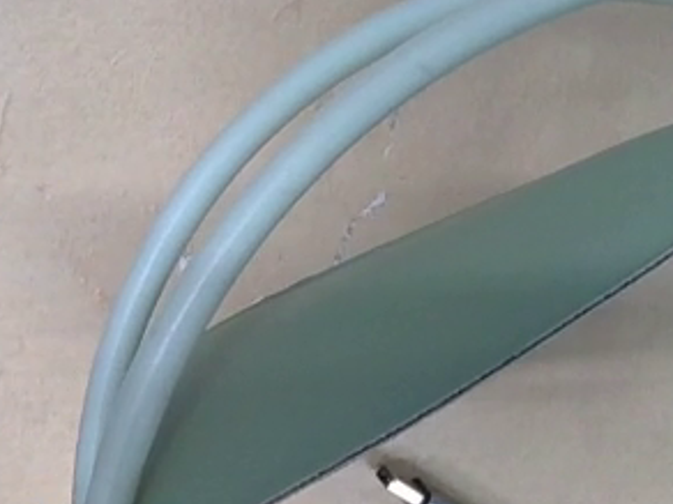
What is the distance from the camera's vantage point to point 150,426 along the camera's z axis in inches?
4.58

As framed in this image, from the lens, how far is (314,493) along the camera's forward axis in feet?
0.970

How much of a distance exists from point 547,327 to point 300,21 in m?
0.161

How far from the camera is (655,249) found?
0.434 feet

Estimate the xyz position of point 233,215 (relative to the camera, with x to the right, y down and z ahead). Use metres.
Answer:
(-0.014, -0.005, 0.130)

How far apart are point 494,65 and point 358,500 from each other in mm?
130

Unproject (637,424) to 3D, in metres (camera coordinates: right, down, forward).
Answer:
(0.091, 0.054, 0.316)

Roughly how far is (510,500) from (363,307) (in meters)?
0.199

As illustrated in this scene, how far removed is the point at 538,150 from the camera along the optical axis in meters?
0.290

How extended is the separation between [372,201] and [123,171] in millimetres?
69

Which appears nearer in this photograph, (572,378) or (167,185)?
(167,185)

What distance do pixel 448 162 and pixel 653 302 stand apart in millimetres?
78

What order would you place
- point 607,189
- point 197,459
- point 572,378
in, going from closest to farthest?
point 197,459
point 607,189
point 572,378

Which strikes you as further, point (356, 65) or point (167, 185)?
point (167, 185)

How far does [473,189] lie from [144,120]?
0.093m

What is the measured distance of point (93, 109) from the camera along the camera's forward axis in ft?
0.849

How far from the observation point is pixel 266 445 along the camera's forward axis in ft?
0.384

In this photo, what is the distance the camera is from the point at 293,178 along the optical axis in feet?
0.429

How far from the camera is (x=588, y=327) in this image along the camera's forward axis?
30.5 centimetres

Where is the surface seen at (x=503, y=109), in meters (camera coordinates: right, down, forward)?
(0.044, -0.038, 0.285)

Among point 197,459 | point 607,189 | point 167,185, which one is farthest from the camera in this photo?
point 167,185

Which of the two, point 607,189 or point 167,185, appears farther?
point 167,185

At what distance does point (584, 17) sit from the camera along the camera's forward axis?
286mm
